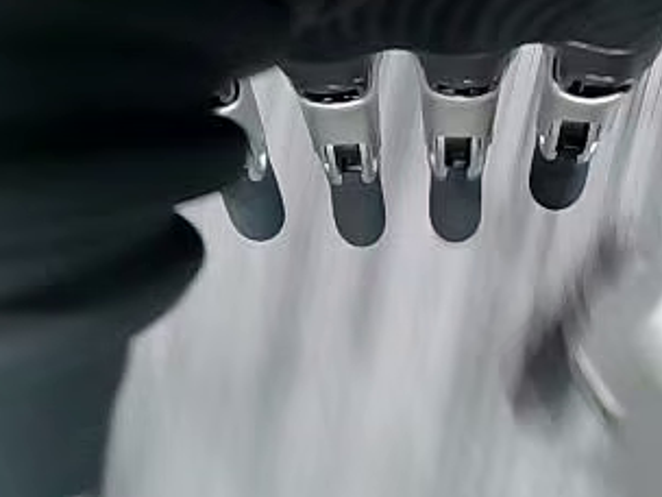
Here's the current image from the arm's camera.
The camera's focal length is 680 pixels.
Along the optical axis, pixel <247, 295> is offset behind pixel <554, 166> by 562 mm.
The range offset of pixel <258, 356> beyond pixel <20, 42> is 670 mm.
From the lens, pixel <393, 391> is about 647 mm away.
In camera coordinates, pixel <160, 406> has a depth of 794 mm.
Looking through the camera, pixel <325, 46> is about 86 mm away.
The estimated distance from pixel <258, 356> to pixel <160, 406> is 149 mm.
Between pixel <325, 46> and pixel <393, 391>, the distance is 586 mm.
